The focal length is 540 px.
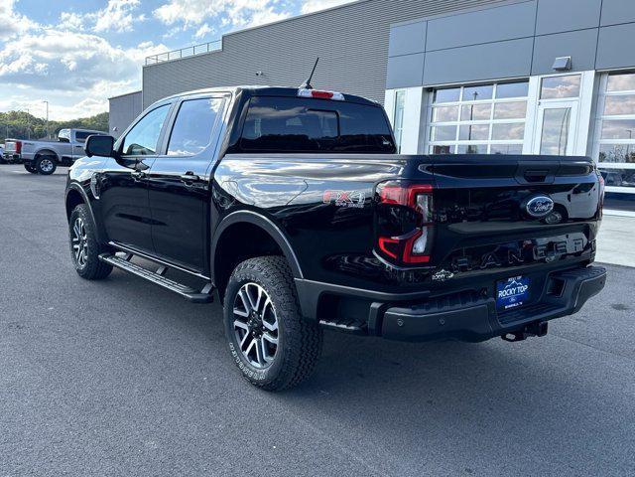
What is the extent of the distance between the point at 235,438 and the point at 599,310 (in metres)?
4.05

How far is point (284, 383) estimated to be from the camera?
3.25m

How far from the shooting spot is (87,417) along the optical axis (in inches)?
117

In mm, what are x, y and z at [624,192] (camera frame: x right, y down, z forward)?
(7827, -1176, 13734)

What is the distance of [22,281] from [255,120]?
3549 millimetres

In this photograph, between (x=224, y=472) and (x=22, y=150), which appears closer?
(x=224, y=472)

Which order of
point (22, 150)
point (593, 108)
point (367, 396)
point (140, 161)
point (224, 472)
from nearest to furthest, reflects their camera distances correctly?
point (224, 472) → point (367, 396) → point (140, 161) → point (593, 108) → point (22, 150)

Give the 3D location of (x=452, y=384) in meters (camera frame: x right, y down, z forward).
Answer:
(0.89, 0.96, 3.56)

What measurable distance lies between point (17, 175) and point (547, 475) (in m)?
25.2

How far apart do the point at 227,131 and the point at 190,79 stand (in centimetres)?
3284

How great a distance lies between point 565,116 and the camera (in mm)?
14547

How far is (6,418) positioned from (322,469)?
1760 millimetres

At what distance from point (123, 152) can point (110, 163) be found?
0.17 meters

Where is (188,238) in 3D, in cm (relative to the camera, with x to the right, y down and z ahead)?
(-98, 0, 408)

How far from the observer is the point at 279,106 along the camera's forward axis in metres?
4.08

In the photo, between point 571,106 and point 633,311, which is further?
point 571,106

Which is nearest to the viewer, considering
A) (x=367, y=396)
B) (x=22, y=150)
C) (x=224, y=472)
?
(x=224, y=472)

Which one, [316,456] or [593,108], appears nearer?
[316,456]

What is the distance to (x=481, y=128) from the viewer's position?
1670 centimetres

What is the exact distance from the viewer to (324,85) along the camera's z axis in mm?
24438

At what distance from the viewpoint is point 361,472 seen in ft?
8.39

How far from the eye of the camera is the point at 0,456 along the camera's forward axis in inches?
102

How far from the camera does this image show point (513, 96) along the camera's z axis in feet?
52.4
